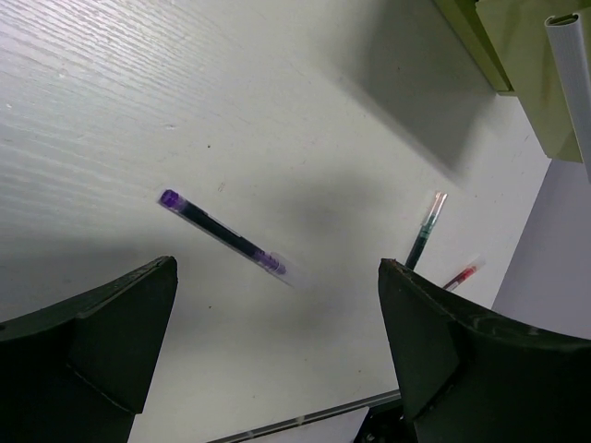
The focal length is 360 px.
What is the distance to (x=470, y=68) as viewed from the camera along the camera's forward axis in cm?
37.7

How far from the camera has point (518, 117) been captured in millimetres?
495

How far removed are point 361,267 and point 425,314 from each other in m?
0.261

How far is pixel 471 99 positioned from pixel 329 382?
346 millimetres

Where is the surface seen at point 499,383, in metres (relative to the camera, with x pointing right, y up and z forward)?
(0.037, -0.028, 0.063)

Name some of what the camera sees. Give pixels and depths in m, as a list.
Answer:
- thin black pen [222,235]: 0.238 m
- red pen [462,274]: 0.529 m
- dark-green pen [425,235]: 0.414 m

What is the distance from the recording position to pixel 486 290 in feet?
2.063

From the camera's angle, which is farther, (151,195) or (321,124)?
(321,124)

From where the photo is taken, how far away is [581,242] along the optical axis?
0.640 m

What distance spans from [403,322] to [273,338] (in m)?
0.204

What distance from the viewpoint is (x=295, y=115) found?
24.8 cm

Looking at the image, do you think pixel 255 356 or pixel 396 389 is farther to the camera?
pixel 396 389

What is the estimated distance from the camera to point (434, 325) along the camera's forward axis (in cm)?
9.1

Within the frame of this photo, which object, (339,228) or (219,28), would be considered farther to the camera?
(339,228)

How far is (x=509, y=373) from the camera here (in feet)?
0.197

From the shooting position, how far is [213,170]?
8.69 inches

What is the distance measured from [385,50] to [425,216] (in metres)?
0.194

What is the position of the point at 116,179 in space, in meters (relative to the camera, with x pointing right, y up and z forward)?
(-0.089, 0.024, 0.186)
